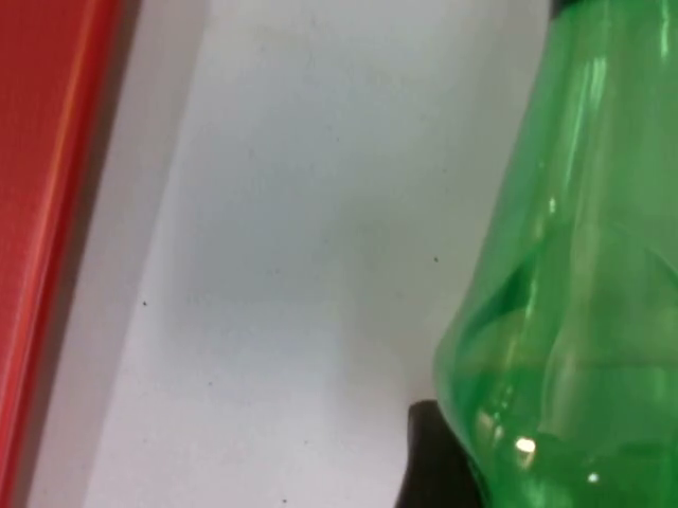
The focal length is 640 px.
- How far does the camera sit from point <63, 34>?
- 116 mm
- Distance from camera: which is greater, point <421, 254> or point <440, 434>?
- point <421, 254>
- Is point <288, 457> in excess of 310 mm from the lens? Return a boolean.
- false
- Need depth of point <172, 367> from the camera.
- 131 mm
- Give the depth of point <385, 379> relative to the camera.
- 129 mm
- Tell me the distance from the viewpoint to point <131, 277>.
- 128 mm
